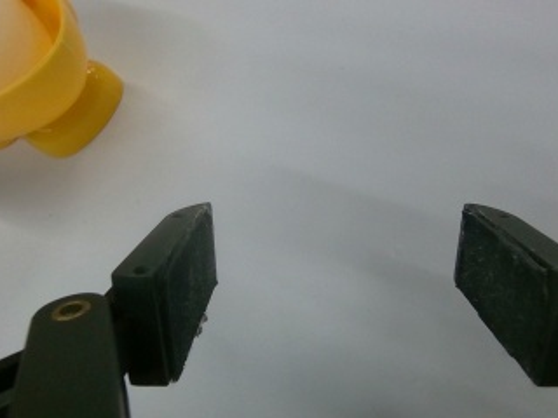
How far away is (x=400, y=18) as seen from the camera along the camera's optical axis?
163 mm

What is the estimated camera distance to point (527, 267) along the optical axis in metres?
0.068

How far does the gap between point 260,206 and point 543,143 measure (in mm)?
109

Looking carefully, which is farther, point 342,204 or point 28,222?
point 28,222

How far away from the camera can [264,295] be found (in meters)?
0.142

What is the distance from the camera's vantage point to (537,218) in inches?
4.91

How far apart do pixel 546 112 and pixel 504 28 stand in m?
0.041

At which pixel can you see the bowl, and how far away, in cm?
(32, 89), 13.5 cm

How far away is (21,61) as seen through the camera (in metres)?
0.139

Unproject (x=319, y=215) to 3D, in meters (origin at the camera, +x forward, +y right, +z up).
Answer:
(0.146, 0.016, -0.002)

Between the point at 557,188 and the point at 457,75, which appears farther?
the point at 457,75

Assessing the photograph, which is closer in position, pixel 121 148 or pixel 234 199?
pixel 234 199

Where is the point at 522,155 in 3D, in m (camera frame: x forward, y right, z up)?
(0.132, 0.089, 0.020)

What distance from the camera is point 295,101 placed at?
0.539 feet

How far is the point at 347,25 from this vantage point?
16.9cm

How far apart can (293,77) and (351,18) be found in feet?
0.127

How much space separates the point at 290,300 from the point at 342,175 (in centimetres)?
5.2

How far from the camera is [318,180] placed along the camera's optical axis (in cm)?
15.0
